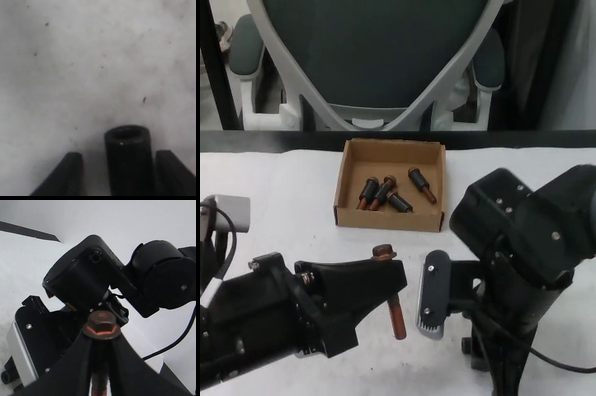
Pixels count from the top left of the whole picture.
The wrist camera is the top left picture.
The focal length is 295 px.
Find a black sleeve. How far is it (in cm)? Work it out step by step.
Pixel: (130, 173)
Edges: (108, 177), (153, 173)
Size in the image = sqrt((153 - 108)^2 + (177 - 173)^2) = 45 px
Real size ≈ 1.7 cm
Depth = focal length * real size / size in the image = 295 * 1.7 / 45 = 11.1 cm
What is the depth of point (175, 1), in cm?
11.2
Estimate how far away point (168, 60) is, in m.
0.116
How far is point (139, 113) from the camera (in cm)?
11.9
